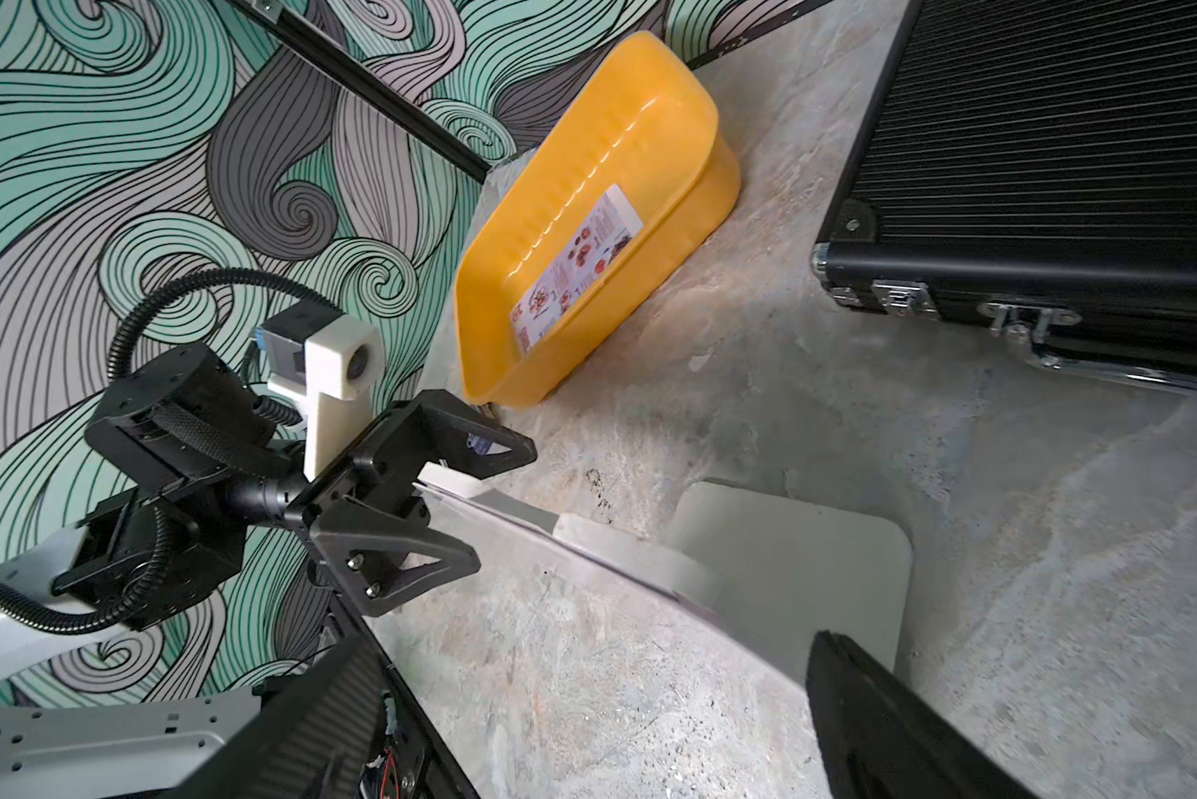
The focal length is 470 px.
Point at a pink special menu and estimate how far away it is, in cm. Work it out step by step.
Position in the image: (582, 264)
Edge pixels: (516, 340), (629, 202)
Span in the image = √((629 − 516)² + (340 − 202)²) = 178 px
Actual span ≈ 20.3 cm
Depth = focal length × actual span ÷ span in the image = 470 × 20.3 ÷ 178 = 53.6 cm
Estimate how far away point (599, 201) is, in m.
0.554
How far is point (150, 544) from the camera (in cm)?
27.2
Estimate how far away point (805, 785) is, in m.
0.256
